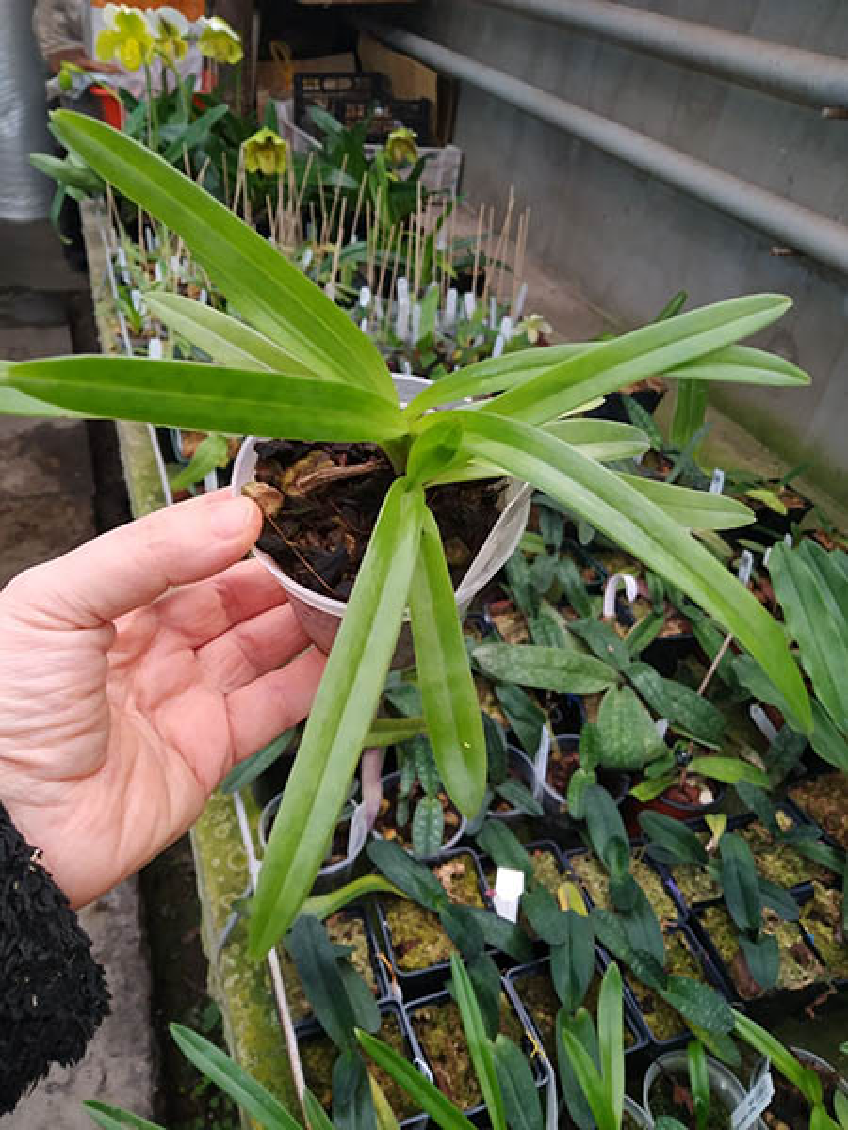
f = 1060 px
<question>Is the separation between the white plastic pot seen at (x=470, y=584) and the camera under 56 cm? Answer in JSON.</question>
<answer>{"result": true}</answer>
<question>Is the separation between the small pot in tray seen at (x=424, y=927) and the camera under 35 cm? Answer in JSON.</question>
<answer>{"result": false}</answer>
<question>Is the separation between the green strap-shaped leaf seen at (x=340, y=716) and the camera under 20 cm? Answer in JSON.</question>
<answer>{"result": false}</answer>
